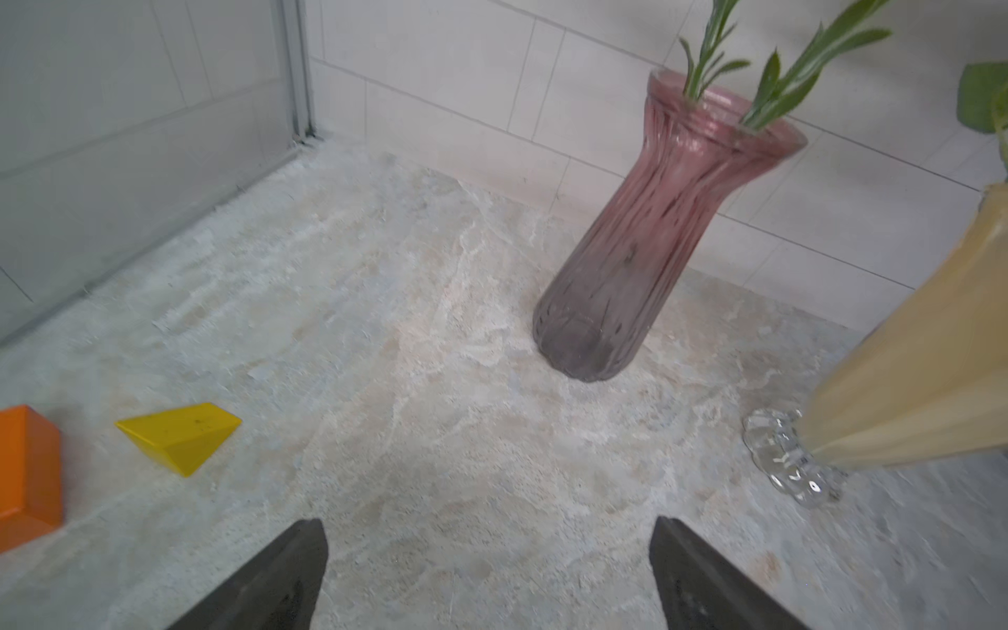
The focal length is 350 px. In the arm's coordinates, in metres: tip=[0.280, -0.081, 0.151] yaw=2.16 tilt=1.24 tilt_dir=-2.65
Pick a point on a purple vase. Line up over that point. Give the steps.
Purple vase: pixel (701, 156)
Spot straight below the gripper: (424, 611)
Offset right in the image ≈ 0.125 m
Offset up in the image ≈ 0.194 m
Image right, in the arm's axes = (cos(yaw), sin(yaw)) = (cos(2.16), sin(2.16)) = (-0.556, 0.831)
Image up, in the arm's axes = (-sin(yaw), cos(yaw)) = (-0.831, -0.556)
Move = offset right × image right + offset up × image up = 0.125 × (-0.556, 0.831) + 0.194 × (-0.831, -0.556) = (-0.231, -0.004) m
Goal = tip + move = (0.280, -0.081) + (-0.231, -0.004) = (0.049, -0.085) m
Length of the move = √((-0.231)² + (-0.004)²) = 0.231 m
Lined up before moving (within 0.02 m)? 0.231 ≥ 0.02, so no
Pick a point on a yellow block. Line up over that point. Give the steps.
Yellow block: pixel (180, 436)
Spot straight below the gripper: (424, 611)
Offset right in the image ≈ -0.148 m
Offset up in the image ≈ 0.068 m
Image right, in the arm's axes = (cos(yaw), sin(yaw)) = (cos(2.16), sin(2.16)) = (-0.556, 0.831)
Image up, in the arm's axes = (-sin(yaw), cos(yaw)) = (-0.831, -0.556)
Move = offset right × image right + offset up × image up = -0.148 × (-0.556, 0.831) + 0.068 × (-0.831, -0.556) = (0.026, -0.161) m
Goal = tip + move = (0.280, -0.081) + (0.026, -0.161) = (0.306, -0.242) m
Length of the move = √(0.026² + (-0.161)²) = 0.163 m
Lined up before moving (within 0.02 m)? 0.163 ≥ 0.02, so no
